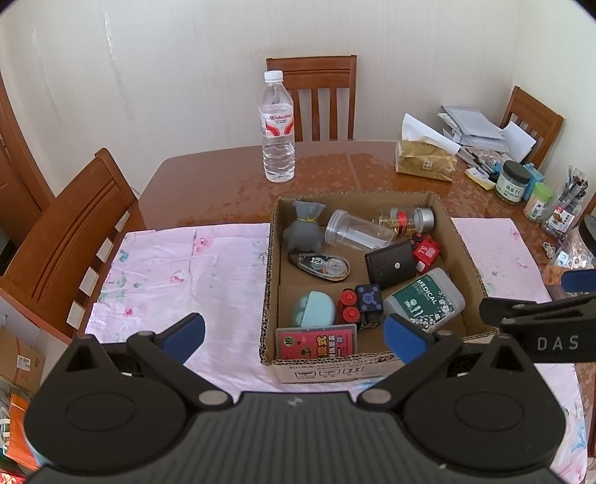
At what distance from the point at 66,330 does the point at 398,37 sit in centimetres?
150.7

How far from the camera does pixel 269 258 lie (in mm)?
325

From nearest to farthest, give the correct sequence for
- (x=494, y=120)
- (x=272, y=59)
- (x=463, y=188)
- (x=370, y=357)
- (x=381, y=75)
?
1. (x=370, y=357)
2. (x=463, y=188)
3. (x=272, y=59)
4. (x=381, y=75)
5. (x=494, y=120)

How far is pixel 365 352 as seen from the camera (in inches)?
11.76

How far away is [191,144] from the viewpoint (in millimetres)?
1294

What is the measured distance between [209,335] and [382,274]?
23.0cm

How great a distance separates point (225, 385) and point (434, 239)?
0.364m

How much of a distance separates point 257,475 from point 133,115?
1.552 m

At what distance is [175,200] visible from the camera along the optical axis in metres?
0.539

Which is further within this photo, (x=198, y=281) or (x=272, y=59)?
(x=272, y=59)

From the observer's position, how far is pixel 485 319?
146 millimetres

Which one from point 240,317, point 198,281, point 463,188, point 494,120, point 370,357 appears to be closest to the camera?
point 370,357

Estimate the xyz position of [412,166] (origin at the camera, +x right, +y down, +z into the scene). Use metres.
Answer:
(0.249, -0.176, 0.530)

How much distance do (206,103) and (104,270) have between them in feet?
3.376

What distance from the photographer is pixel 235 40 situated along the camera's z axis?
92.7cm

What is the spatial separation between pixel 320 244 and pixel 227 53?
1085 millimetres

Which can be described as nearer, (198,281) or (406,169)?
(198,281)

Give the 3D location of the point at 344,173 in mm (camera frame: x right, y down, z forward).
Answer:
(103, -161, 560)

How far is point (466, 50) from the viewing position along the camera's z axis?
2.929 ft

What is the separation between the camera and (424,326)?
26.9 centimetres

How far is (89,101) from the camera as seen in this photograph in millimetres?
1014

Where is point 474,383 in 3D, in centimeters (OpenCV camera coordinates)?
(4.8, 3.6, 5.6)

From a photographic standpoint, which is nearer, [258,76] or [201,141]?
[258,76]
